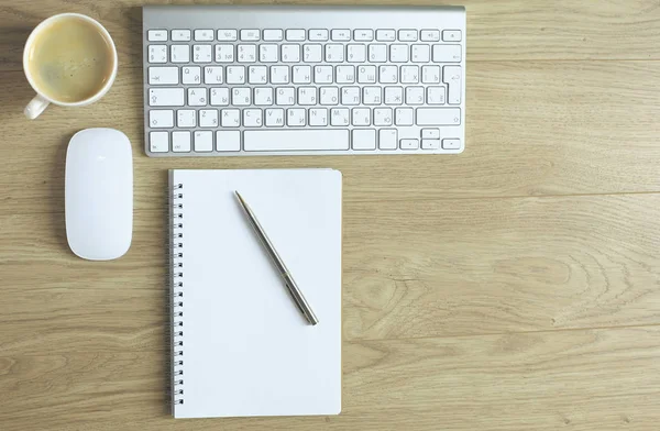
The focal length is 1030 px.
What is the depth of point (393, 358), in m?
0.923
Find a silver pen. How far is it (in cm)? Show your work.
Pixel: (279, 265)
Endpoints: (235, 190), (314, 323)
Size in the image = √((314 - 235)² + (323 - 190)²) = 155 px
True size ≈ 13.5 cm
Distance = focal length × true size / size in the image = 1030 × 13.5 / 155 = 89.7 cm
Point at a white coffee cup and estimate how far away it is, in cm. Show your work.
Pixel: (41, 94)
Endpoints: (26, 115), (98, 22)
Size in the image = √((98 - 26)² + (115 - 22)²) = 118 px
True size ≈ 9.8 cm
Distance = focal length × true size / size in the image = 1030 × 9.8 / 118 = 85.5 cm
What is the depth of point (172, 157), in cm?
90.0
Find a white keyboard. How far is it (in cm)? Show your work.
Pixel: (304, 80)
Endpoints: (145, 80), (464, 80)
Size in the image = 464 - 145 = 319 px
True size ≈ 27.9 cm
Distance = focal length × true size / size in the image = 1030 × 27.9 / 319 = 90.1 cm
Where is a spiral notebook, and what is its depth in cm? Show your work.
Pixel: (251, 293)
Endpoints: (253, 413), (255, 169)
Size in the image = √((255 - 253)² + (413 - 169)²) = 244 px
True size ≈ 21.5 cm
Distance = focal length × true size / size in the image = 1030 × 21.5 / 244 = 90.8 cm
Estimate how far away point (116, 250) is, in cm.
88.9
